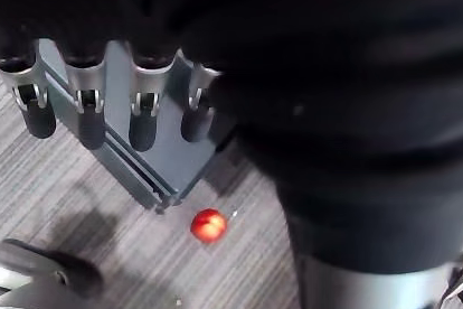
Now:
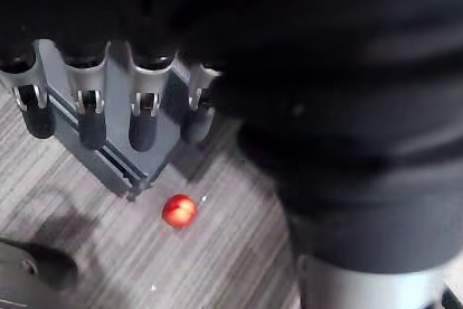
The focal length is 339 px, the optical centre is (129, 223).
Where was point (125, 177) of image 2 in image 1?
[155, 192]
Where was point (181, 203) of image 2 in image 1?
[211, 217]
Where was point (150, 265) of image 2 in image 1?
[176, 279]
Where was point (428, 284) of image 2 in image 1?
on the gripper
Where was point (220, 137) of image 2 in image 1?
hidden
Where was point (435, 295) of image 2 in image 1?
on the gripper
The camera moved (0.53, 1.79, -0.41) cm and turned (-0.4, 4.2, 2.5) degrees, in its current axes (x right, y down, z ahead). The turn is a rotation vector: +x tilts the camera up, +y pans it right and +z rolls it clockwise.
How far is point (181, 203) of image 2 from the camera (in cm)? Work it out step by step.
In image 1: (211, 217)
Lens distortion: small
Without the rotation = (211, 217) rotated by (0.4, -4.2, -2.5) degrees = (185, 212)
Parallax in y = 212 - 203 = 9 px, too small to triangulate
Depth by eye: about 60.8 cm
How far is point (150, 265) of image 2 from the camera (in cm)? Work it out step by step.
In image 1: (176, 279)
Lens distortion: small
Without the rotation = (176, 279) rotated by (0.4, -4.2, -2.5) degrees = (153, 275)
Parallax in y = 275 - 265 = 10 px
Pixels from centre = 275 - 223 = 52 px
Depth = (focal length * move down - pixels from centre * move ahead) / parallax = (339 * 1.79 - 52 * (-0.41)) / 10 = (606.81 - (-21.32)) / 10 = 628.13 / 10 = 62.8 cm
